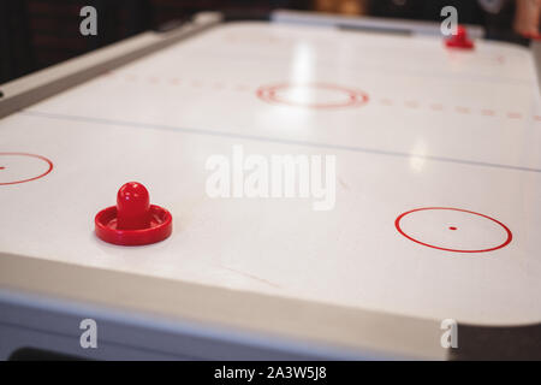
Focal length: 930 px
From the lens, the red air hockey mallet @ 134,219 is about 119.1 cm away.
The true width of the red air hockey mallet @ 134,219 is 10.0 cm.
